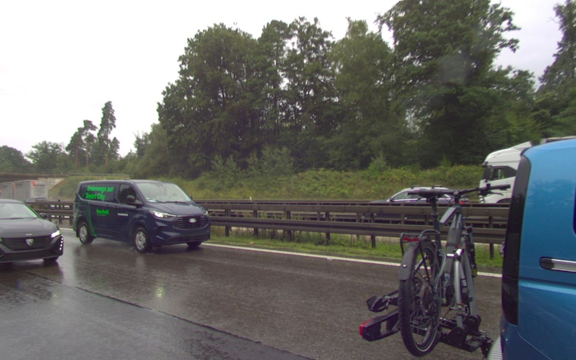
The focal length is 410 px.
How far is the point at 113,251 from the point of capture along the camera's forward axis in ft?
35.3

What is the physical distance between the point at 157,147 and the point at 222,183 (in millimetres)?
29238

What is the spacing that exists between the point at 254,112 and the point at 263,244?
46.1m

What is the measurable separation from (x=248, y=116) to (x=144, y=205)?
168ft

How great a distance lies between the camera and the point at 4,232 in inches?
302

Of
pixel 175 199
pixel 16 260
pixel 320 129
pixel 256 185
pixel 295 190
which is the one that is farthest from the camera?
pixel 320 129

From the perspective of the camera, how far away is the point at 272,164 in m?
56.6

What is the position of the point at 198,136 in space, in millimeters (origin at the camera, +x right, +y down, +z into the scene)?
(-13848, -6573, 62396)

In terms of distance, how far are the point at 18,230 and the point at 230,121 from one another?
51197 mm

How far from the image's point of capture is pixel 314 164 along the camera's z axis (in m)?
54.7

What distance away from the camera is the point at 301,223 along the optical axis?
1158 centimetres

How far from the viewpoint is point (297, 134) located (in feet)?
197

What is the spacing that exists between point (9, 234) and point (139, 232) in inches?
122

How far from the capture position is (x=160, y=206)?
11.0 meters

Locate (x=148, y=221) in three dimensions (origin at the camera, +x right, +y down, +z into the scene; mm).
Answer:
(-3628, 1039, 10276)

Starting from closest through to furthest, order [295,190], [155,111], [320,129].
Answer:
[295,190] → [320,129] → [155,111]

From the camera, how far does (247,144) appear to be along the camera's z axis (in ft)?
194

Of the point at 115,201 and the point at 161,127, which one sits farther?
the point at 161,127

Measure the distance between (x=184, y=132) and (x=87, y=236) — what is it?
177 feet

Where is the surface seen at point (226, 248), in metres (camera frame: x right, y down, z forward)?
(-1.69, 1.86, 11.13)

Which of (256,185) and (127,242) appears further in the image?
(256,185)

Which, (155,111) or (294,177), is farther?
(155,111)

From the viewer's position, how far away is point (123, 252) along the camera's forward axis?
10639 mm
